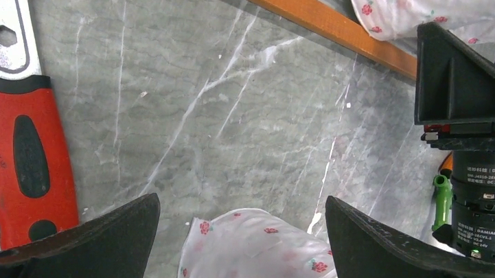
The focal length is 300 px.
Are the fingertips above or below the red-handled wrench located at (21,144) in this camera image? below
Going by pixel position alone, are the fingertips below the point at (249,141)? yes
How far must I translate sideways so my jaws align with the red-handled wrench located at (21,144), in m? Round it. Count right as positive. -0.11
